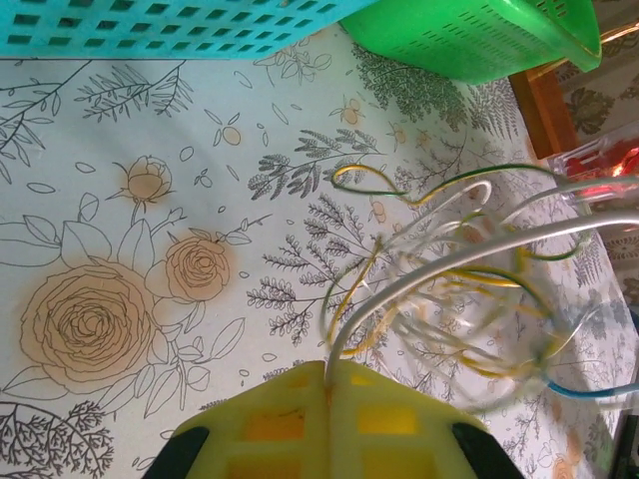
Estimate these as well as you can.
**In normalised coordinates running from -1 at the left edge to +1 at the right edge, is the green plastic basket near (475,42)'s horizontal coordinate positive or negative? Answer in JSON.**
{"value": "positive"}

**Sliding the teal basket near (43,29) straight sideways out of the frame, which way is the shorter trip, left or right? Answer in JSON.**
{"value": "left"}

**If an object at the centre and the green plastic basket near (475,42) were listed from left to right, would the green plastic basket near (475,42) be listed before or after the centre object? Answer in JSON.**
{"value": "after"}

